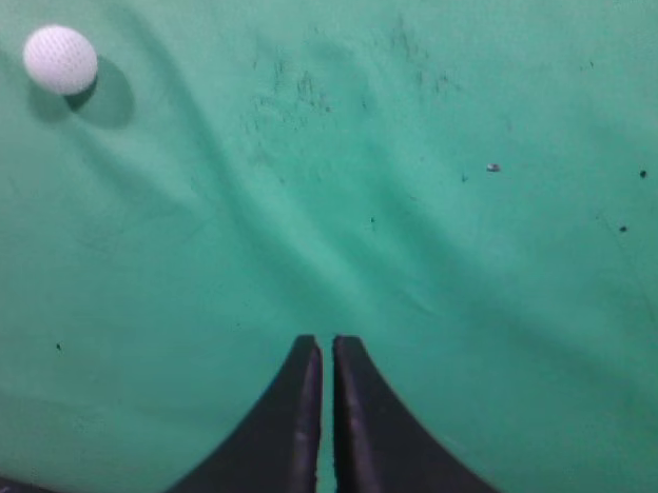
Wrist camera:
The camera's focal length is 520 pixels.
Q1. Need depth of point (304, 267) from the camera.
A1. Roughly 31.5 cm.

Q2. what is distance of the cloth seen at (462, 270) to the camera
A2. 29.9 cm from the camera.

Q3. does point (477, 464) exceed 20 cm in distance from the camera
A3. Yes.

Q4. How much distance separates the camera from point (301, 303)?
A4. Somewhere near 31.6 cm.

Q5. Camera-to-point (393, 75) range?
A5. Depth: 30.0 cm.

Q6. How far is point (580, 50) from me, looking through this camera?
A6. About 28.3 cm.

